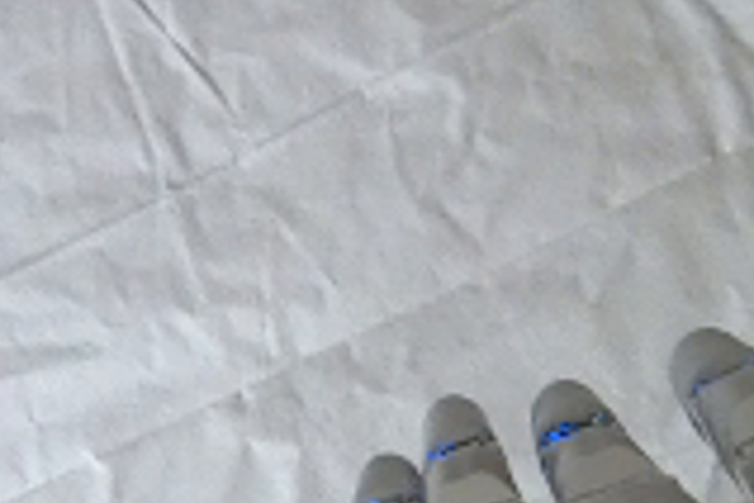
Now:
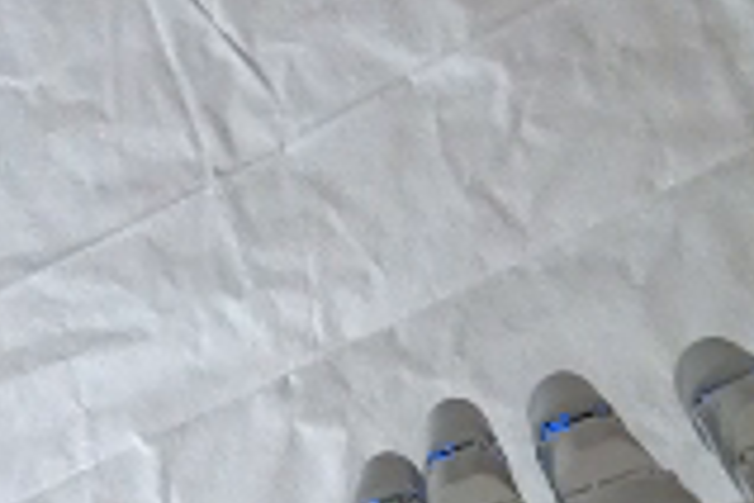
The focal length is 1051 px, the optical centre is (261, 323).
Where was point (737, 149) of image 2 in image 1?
[688, 166]
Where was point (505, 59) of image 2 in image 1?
[458, 73]
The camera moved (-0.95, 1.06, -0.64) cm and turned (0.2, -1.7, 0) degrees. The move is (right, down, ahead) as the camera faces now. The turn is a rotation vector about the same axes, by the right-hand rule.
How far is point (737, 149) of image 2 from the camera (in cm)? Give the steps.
Same point in image 1: (688, 166)
Lens distortion: small, but non-square pixels can throw off triangulation
Estimated depth ~ 55.5 cm
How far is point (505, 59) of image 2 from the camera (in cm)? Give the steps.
Same point in image 1: (458, 73)
Lens distortion: small, but non-square pixels can throw off triangulation
Estimated depth ~ 59.2 cm
